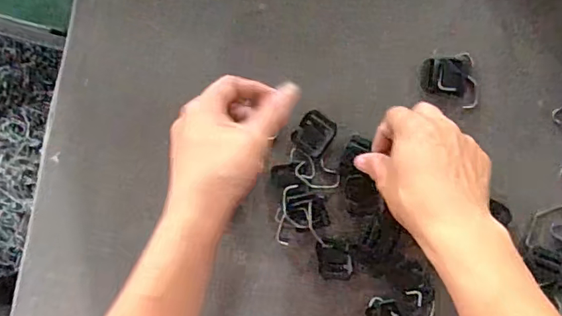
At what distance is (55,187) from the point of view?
1.525ft

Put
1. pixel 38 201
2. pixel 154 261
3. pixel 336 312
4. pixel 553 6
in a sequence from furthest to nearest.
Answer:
pixel 38 201, pixel 336 312, pixel 553 6, pixel 154 261

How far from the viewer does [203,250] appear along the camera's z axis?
31.0 centimetres

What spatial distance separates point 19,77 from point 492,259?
0.592m

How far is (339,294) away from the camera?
16.49 inches

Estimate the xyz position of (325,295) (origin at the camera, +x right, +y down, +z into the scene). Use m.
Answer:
(0.038, 0.115, 0.423)

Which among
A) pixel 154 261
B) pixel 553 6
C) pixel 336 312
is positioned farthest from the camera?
pixel 336 312

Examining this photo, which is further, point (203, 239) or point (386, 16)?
point (386, 16)

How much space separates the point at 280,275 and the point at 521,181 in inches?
8.30

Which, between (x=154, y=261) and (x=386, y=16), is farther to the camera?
(x=386, y=16)

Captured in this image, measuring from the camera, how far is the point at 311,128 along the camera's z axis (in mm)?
410

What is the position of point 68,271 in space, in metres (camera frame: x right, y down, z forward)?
(-0.194, 0.103, 0.479)

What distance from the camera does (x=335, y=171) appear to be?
40.9cm

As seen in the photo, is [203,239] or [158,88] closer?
[203,239]

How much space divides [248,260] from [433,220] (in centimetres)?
18.8

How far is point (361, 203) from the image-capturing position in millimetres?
405

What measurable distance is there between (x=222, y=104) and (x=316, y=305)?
193 mm

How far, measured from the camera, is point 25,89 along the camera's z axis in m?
0.623

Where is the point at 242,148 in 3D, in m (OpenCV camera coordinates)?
(-0.024, -0.007, 0.322)

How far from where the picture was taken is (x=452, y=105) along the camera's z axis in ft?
1.262

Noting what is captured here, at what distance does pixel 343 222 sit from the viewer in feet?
1.339

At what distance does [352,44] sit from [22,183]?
1.288ft

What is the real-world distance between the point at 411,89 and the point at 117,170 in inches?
10.63
